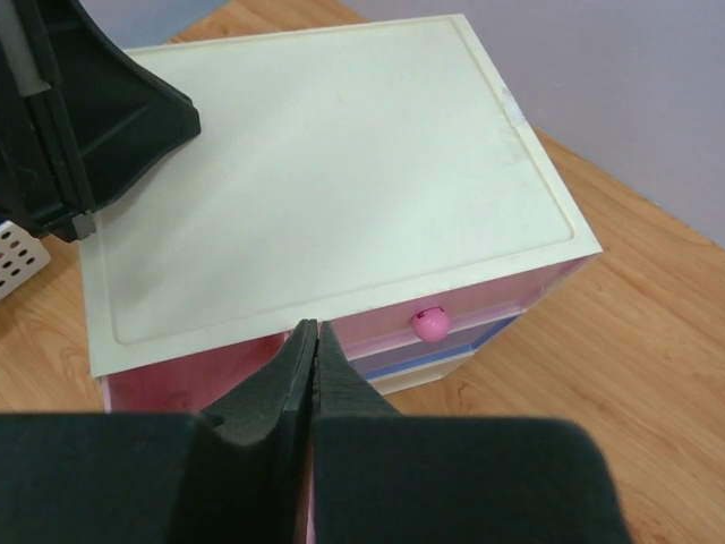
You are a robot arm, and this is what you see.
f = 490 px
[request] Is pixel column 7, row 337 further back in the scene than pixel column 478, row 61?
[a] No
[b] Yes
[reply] [b] Yes
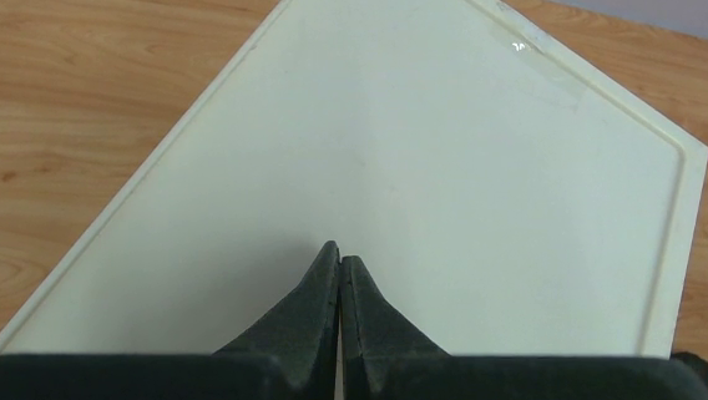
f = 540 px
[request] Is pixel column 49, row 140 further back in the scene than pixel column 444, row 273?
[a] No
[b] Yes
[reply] [b] Yes
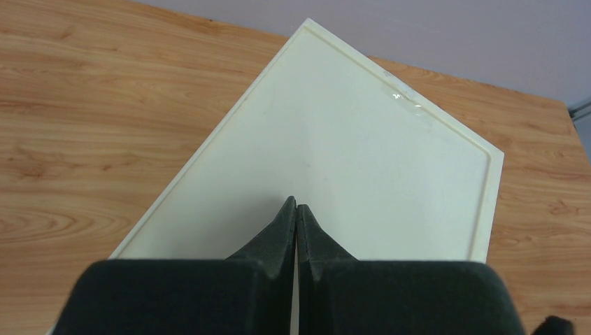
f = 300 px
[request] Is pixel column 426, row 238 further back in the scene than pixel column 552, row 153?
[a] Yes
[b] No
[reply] [b] No
